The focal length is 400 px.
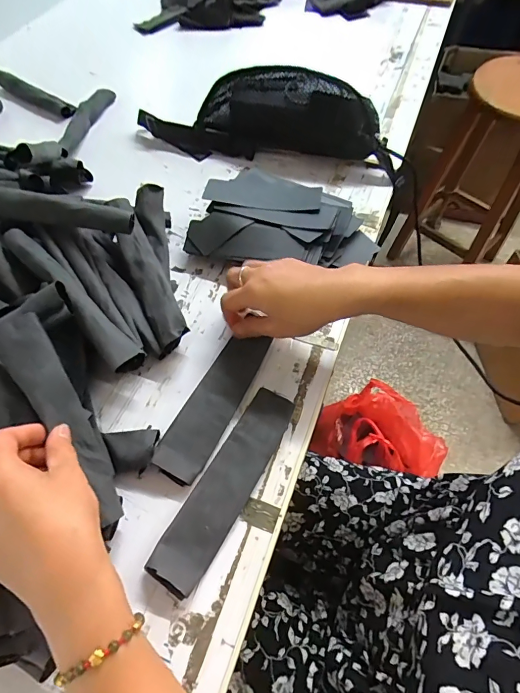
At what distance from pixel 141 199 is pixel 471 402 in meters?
1.14

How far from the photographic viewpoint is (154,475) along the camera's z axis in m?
0.37

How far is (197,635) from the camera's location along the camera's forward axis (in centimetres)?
30.8

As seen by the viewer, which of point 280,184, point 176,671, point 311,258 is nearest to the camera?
point 176,671

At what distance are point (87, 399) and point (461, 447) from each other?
109.3 centimetres

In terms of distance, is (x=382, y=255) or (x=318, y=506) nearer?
(x=318, y=506)

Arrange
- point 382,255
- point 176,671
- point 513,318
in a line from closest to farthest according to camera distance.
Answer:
point 176,671
point 513,318
point 382,255

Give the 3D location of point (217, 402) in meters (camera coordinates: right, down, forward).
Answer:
(-0.041, 0.055, 0.391)

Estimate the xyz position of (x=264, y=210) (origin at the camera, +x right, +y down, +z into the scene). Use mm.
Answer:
(5, -170, 495)

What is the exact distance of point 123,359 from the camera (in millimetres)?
339

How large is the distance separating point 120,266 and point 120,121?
0.38 meters

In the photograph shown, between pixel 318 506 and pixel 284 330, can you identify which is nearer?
pixel 284 330

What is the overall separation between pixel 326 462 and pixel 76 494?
0.35 metres

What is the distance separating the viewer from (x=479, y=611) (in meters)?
0.24

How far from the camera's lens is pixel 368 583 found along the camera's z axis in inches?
15.67

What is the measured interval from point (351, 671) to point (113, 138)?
0.76 m

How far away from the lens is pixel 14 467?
25.2cm

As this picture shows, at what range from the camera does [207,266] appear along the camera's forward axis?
494mm

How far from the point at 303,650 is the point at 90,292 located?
44.0 cm

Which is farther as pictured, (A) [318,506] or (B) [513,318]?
(A) [318,506]

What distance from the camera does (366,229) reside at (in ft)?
1.73

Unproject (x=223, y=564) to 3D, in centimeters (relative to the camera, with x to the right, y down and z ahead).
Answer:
(-3.1, 18.4, 33.4)

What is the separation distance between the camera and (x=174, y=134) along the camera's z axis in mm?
626
